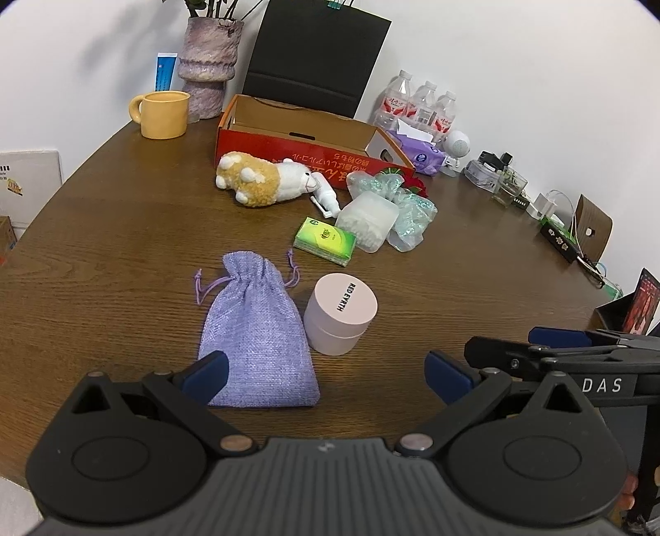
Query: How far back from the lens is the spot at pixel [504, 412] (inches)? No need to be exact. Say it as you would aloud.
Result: three inches
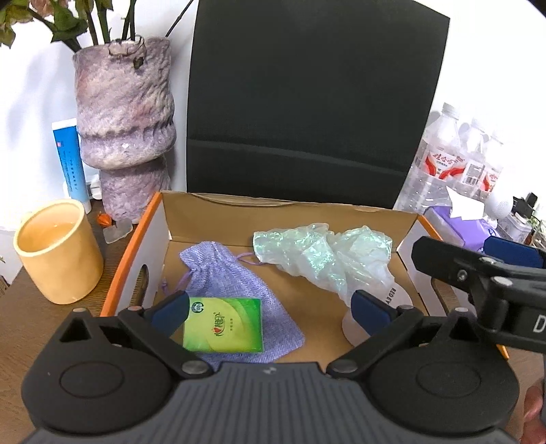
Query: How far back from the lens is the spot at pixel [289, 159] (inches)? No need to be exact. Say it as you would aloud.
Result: ten inches
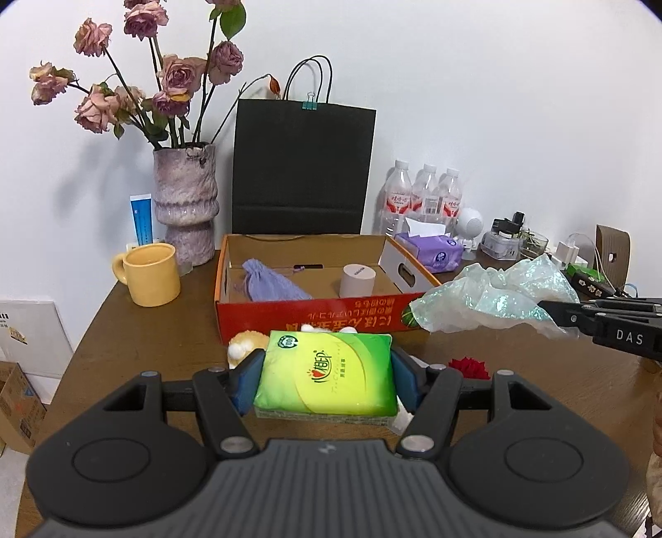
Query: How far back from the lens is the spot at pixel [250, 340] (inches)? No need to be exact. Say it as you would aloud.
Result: thirteen inches
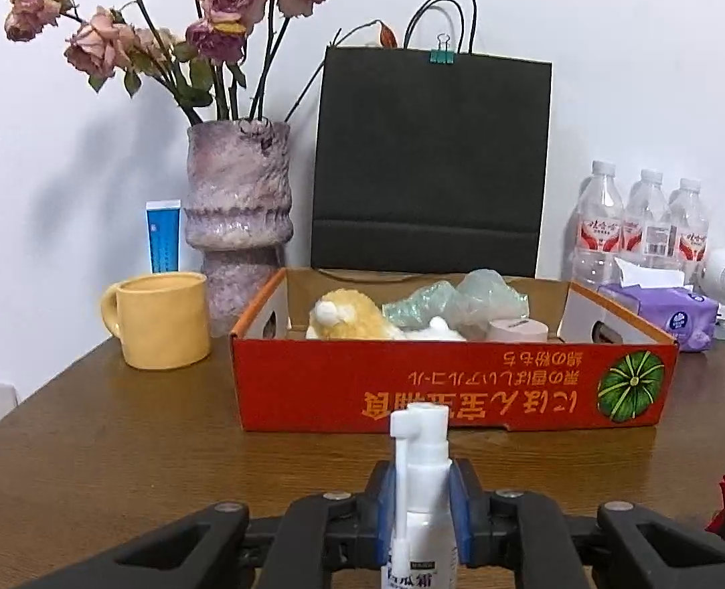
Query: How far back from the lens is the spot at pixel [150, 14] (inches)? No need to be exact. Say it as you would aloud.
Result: twenty-four inches
